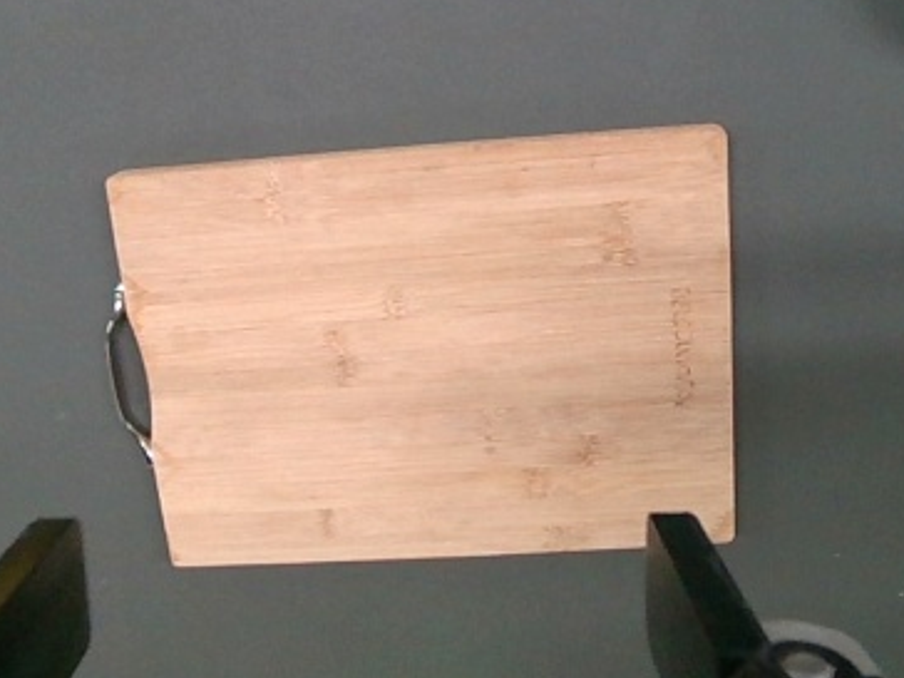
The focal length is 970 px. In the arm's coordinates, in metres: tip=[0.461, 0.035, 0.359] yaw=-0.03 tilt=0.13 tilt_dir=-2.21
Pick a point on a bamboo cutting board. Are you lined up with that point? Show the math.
Bamboo cutting board: at (425, 351)
Spot straight below the gripper: (461, 199)
Gap right in the image ~ -0.020 m
Gap up in the image ~ -0.087 m
Image right, in the arm's axes = (cos(yaw), sin(yaw)) = (cos(-0.03), sin(-0.03)) = (1.000, -0.030)
Image up, in the arm's axes = (-sin(yaw), cos(yaw)) = (0.030, 1.000)
Move = gap right * image right + gap up * image up = -0.020 * (1.000, -0.030) + (-0.087) * (0.030, 1.000) = (-0.023, -0.086) m
New position = tip + move = (0.461, 0.035) + (-0.023, -0.086) = (0.438, -0.051) m
Length of the move = sqrt((-0.023)**2 + (-0.086)**2) = 0.089 m
Lined up (within 0.02 m)? 0.089 >= 0.02, so no
